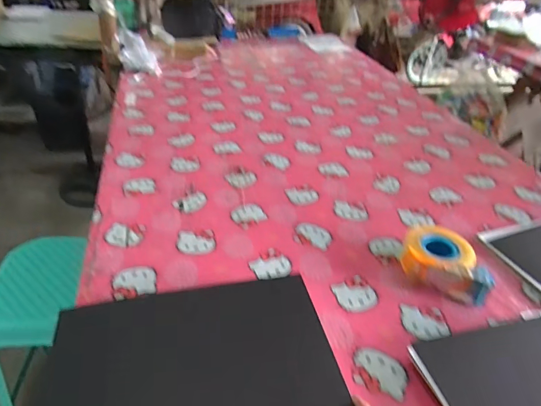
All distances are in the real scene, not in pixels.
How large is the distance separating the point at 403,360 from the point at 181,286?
39.6cm

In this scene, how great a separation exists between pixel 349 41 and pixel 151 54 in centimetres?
124.5

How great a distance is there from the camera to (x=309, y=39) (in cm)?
225.6

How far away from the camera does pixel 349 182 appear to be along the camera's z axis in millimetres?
1014

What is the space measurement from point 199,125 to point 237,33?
1.157 m

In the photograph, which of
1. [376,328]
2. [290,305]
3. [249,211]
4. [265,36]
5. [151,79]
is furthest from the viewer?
[265,36]

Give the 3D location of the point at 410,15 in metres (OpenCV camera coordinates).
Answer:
(0.846, -1.139, 2.365)

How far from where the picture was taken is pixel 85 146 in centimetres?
222.4

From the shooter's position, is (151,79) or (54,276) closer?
(54,276)

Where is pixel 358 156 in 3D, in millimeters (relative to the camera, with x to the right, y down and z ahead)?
(253, -133, 1124)

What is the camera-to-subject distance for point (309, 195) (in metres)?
0.957

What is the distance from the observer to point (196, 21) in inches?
71.87

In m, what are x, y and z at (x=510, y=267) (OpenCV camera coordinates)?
(0.482, 0.129, 0.792)

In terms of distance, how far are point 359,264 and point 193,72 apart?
1.199 metres

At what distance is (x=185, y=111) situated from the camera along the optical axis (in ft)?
4.281

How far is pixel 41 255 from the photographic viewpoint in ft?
3.664

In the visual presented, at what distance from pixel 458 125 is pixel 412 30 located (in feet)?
4.488

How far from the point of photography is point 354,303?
2.281ft

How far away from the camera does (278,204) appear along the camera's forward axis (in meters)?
0.919

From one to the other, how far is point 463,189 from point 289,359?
2.200 feet

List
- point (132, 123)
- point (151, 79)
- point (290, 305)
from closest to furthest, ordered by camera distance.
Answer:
1. point (290, 305)
2. point (132, 123)
3. point (151, 79)

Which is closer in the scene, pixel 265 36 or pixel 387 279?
pixel 387 279
